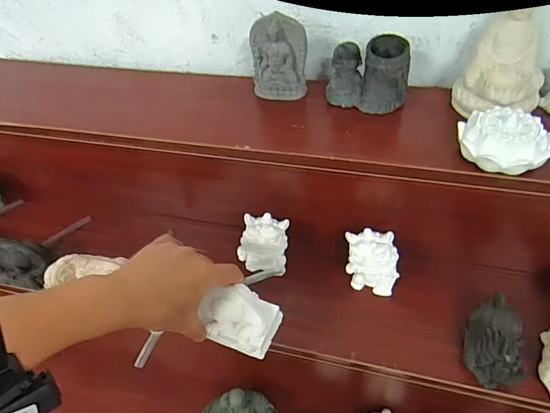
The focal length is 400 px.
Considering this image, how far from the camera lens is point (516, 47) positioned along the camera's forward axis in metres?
0.558

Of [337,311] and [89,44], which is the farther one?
[89,44]

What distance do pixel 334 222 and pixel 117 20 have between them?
55.2cm

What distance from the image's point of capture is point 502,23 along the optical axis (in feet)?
1.796

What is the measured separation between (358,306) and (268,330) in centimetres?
19.9

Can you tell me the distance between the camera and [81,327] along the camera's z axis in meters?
0.353

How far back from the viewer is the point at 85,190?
81.5cm

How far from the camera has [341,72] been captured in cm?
60.3

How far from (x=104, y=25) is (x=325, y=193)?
1.740 feet

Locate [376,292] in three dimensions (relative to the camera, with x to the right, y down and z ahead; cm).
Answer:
(15.2, 12.9, 60.1)

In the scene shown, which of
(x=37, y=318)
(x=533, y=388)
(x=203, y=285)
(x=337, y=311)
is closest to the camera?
(x=37, y=318)

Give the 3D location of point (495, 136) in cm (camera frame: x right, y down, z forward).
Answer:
(26.4, -8.4, 48.1)

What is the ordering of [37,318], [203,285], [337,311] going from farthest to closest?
[337,311]
[203,285]
[37,318]

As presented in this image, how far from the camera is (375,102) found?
599mm

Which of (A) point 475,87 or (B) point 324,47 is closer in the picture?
(A) point 475,87

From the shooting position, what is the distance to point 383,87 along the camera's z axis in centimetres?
58.0

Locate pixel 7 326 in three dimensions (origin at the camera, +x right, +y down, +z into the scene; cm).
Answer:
(-21.2, 9.5, 31.8)

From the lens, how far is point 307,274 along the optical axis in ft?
2.191

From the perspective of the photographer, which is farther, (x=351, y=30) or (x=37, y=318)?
(x=351, y=30)

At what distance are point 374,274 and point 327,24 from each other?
1.350 feet

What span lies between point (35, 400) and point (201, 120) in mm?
594

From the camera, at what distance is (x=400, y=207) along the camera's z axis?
0.629 m

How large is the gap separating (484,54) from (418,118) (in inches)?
4.85
